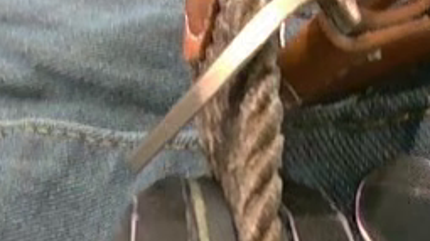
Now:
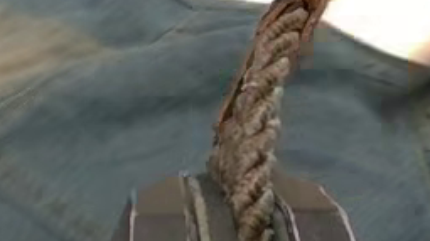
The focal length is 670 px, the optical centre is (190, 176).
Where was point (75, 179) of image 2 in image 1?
out of view
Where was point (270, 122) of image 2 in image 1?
moved
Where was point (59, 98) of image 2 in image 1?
out of view
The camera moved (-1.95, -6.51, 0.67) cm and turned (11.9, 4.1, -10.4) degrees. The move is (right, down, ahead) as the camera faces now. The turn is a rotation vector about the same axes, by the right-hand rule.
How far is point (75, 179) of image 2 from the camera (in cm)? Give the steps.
Same point in image 1: out of view, so can't triangulate
Depth ≈ 24.8 cm
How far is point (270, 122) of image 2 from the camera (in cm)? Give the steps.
Same point in image 1: it moved, so can't triangulate
Depth ≈ 8.0 cm
